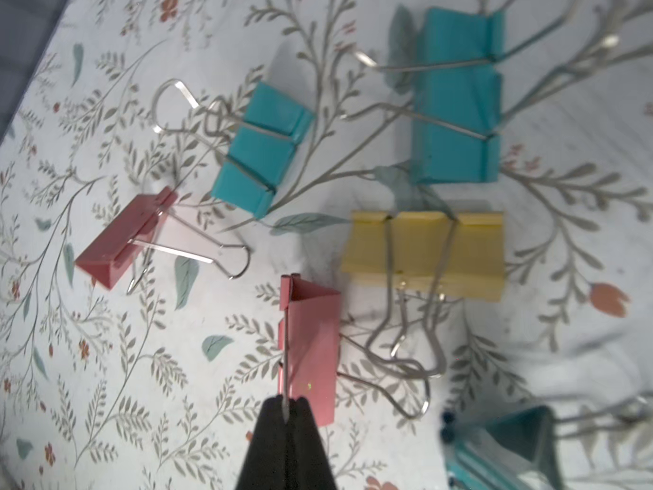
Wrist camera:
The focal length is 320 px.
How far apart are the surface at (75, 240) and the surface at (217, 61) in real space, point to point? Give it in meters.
My estimate is 0.162 meters.
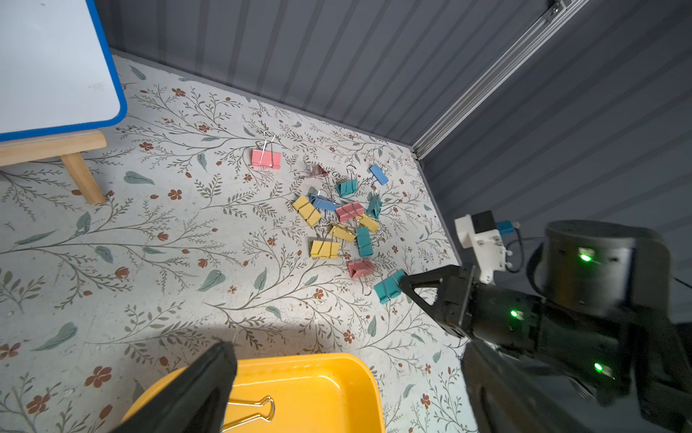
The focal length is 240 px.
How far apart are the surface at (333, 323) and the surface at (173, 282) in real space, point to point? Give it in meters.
My estimate is 0.217 meters.
